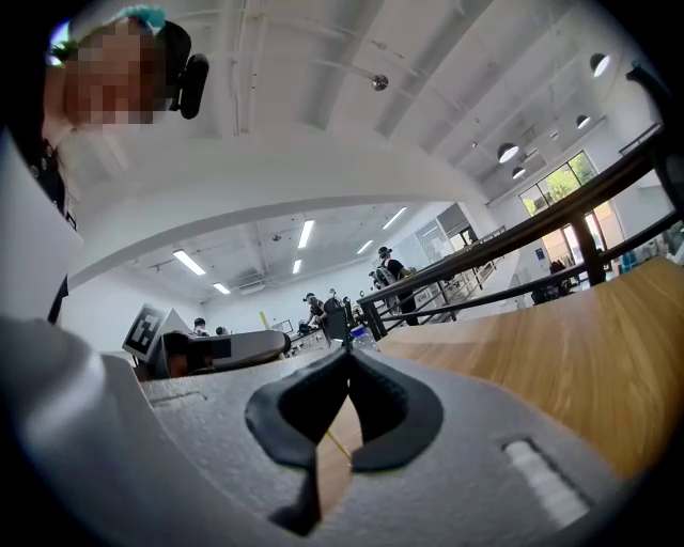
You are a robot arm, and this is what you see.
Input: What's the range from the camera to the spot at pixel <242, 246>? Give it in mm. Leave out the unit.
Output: 3812
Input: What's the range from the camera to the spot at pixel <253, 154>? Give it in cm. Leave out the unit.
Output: 155.2
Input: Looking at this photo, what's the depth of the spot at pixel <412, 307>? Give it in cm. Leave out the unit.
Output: 258.2
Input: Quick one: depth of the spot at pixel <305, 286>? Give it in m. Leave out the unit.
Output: 5.404
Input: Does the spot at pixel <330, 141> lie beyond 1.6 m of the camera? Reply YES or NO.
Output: YES.
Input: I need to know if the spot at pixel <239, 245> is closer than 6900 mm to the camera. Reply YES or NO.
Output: YES.
